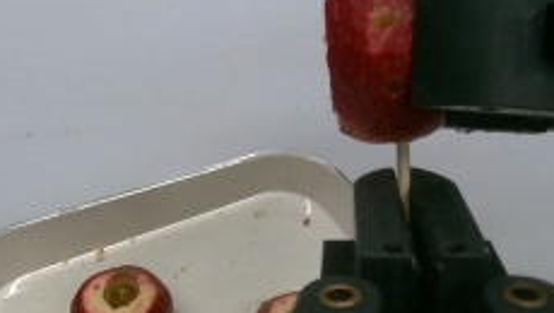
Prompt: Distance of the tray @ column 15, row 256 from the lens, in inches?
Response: approx. 7 in

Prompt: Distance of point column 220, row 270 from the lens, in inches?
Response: approx. 8 in

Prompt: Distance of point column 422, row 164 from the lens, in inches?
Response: approx. 11 in

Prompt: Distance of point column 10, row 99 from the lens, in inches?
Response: approx. 10 in

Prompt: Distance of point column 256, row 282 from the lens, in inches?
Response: approx. 8 in

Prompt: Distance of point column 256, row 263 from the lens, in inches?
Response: approx. 8 in

